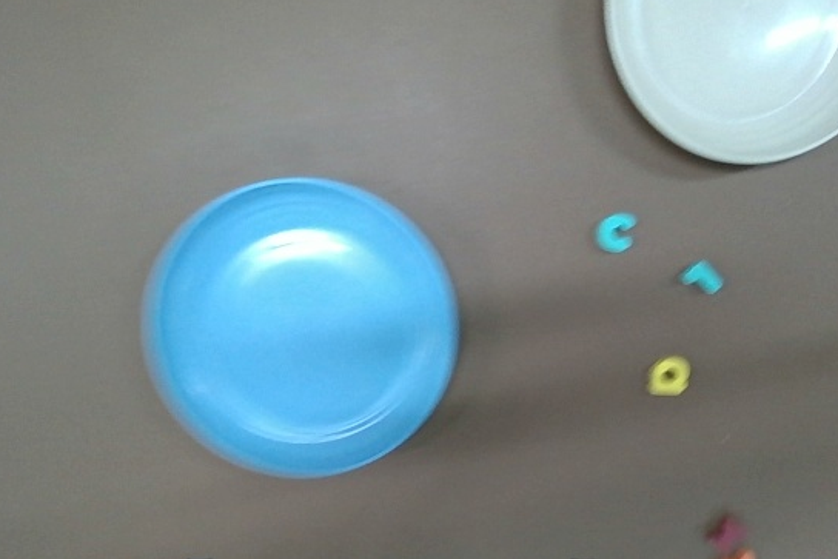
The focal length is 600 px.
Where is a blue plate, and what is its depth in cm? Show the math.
Position in the image: (301, 308)
Endpoints: (300, 179), (300, 476)
Apparent size = 476 − 179 = 297 px
Real size ≈ 19.8 cm
Depth = focal length × real size ÷ apparent size = 600 × 19.8 ÷ 297 = 40.0 cm
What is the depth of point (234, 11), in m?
0.369
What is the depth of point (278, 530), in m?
0.438
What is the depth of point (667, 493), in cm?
45.3
